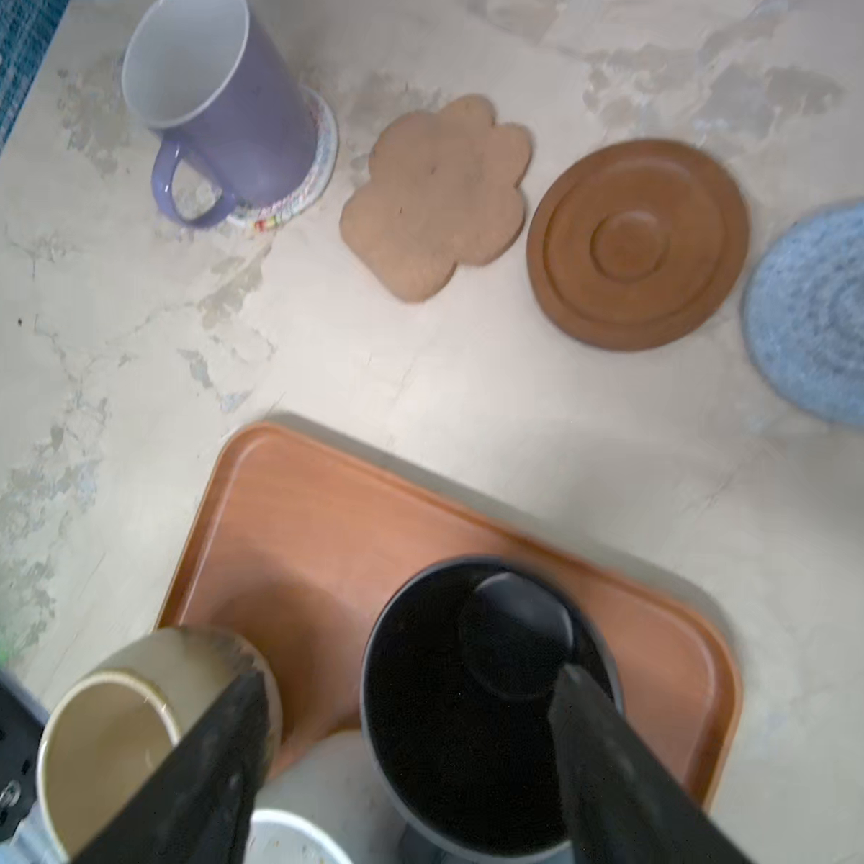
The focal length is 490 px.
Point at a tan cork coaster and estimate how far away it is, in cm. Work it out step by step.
Pixel: (435, 214)
Edge pixels: (365, 263), (515, 125)
Span in pixels = sqrt((515 - 365)^2 + (263 - 125)^2) = 204 px
Real span ≈ 12.0 cm
Distance from the camera = focal length * real span / span in pixels = 490 * 12.0 / 204 = 28.8 cm
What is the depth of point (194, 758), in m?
0.07
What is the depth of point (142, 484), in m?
0.35
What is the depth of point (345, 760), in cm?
22.6
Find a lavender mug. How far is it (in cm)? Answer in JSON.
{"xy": [181, 46], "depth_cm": 29.8}
